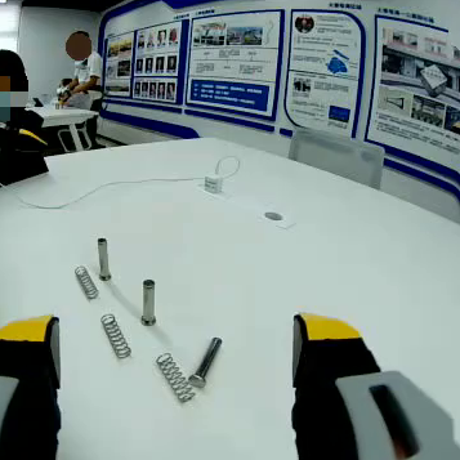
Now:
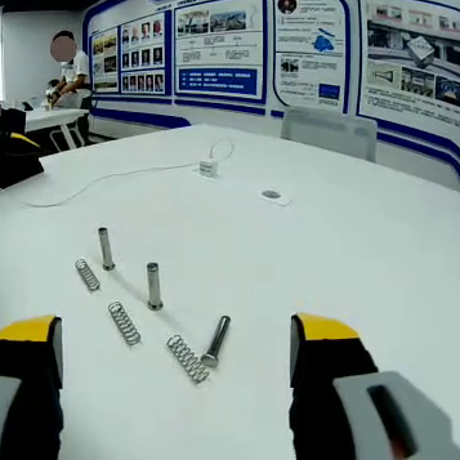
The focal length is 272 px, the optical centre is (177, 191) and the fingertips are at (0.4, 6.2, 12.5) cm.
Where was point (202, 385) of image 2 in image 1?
[189, 405]
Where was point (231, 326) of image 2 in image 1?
[222, 348]
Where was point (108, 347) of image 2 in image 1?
[99, 358]
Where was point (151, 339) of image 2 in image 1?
[141, 355]
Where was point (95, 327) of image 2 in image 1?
[88, 337]
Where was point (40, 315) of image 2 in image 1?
[38, 315]
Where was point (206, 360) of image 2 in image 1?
[194, 380]
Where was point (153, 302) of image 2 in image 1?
[147, 317]
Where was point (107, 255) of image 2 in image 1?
[104, 266]
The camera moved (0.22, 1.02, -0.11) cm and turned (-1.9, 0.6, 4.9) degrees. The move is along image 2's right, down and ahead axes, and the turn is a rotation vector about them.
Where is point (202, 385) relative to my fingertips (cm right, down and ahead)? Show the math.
Same point in image 1: (189, 405)
Lens distortion: too large to triangulate
Estimated depth ≈ 18.7 cm
Right of the camera ≈ 2.2 cm
Down from the camera ≈ 16.6 cm
From the fingertips = (right, down, depth) - fingertips = (2.2, 16.6, 18.7) - (0.4, 6.2, 12.5) = (1.8, 10.4, 6.2) cm
If I closed now, would that point be between the fingertips? no
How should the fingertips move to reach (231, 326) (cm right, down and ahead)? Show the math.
Same point in image 1: (222, 348)
Lens distortion: too large to triangulate
Estimated depth ≈ 25.0 cm
Right of the camera ≈ 5.5 cm
Down from the camera ≈ 13.8 cm
From the fingertips = (right, down, depth) - fingertips = (5.5, 13.8, 25.0) - (0.4, 6.2, 12.5) = (5.1, 7.6, 12.5) cm
If I closed now, would that point be between the fingertips? no
